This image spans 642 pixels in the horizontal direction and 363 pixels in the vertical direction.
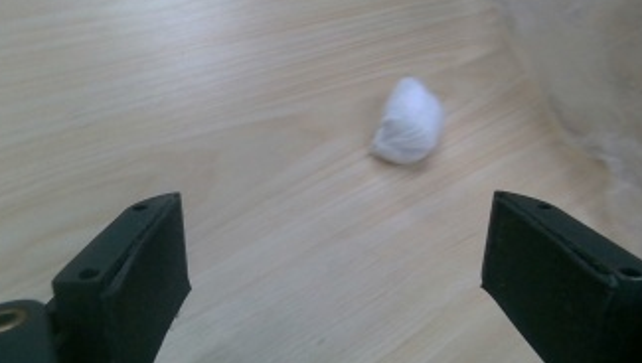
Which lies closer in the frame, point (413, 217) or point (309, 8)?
point (413, 217)

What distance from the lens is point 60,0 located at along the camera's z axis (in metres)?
0.233

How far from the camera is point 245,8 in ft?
0.852

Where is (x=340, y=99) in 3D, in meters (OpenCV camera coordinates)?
(0.010, -0.043, 0.227)

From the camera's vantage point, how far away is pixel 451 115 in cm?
23.6

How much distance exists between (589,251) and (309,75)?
0.181m

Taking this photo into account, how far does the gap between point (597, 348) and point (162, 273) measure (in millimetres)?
78

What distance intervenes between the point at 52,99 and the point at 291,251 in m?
0.132

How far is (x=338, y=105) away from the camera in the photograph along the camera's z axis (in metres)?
0.224

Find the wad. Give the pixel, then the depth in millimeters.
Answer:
[409,121], 193 millimeters

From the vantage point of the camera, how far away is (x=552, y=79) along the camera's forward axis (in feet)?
0.858

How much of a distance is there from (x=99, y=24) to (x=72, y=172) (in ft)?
0.332

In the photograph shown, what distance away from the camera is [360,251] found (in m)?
0.175

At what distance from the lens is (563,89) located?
25.4 centimetres

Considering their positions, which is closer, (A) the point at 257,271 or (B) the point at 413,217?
(A) the point at 257,271

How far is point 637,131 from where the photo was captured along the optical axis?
21.8 centimetres

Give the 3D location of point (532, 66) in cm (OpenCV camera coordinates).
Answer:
(13.1, -7.2, 27.5)

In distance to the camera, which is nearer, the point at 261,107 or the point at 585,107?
the point at 261,107
